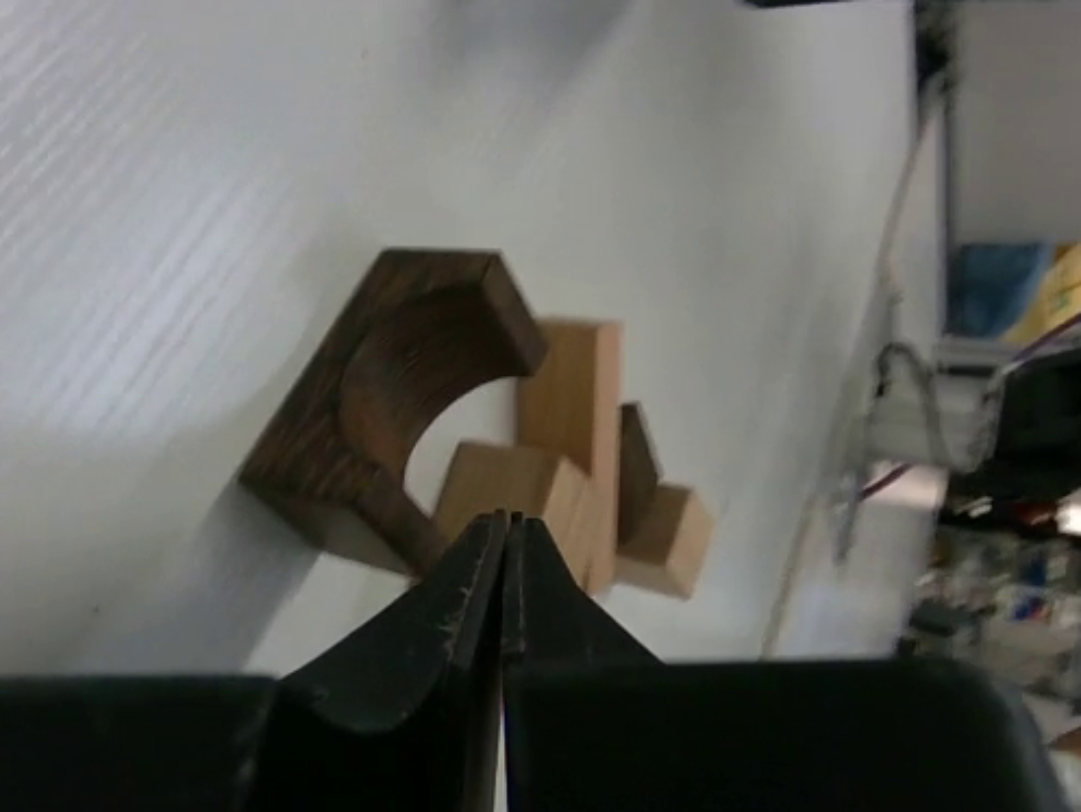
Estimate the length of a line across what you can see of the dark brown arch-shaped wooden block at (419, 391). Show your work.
Real span ≈ 6.6 cm
Opposite edges: (318, 546), (504, 261)
Span in pixels = √((504 − 318)² + (546 − 261)²) = 340 px
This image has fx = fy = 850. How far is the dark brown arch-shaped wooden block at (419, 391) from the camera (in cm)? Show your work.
Distance from the camera = focal length × real span ÷ span in pixels = 850 × 6.6 ÷ 340 = 16.5 cm
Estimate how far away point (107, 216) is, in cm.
12.5
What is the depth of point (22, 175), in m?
0.114
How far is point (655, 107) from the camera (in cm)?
28.0
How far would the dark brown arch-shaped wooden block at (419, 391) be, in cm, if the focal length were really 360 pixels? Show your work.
Distance from the camera = focal length × real span ÷ span in pixels = 360 × 6.6 ÷ 340 = 7.0 cm
